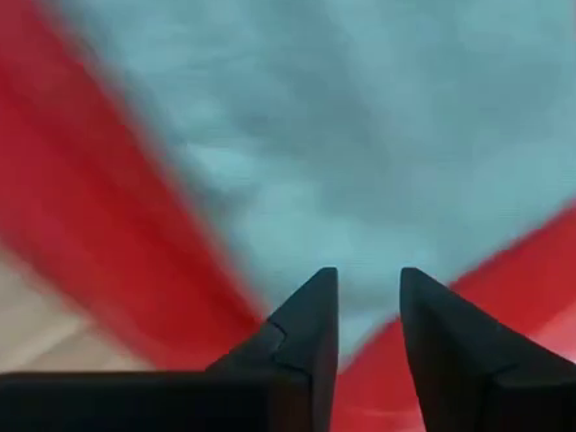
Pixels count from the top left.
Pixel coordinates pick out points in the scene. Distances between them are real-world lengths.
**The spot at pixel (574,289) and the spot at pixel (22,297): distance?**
About 18.4 cm.

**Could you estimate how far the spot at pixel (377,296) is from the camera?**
I'd say 13.6 cm.

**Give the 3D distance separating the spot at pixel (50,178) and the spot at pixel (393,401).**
Around 13.2 cm, point to point.

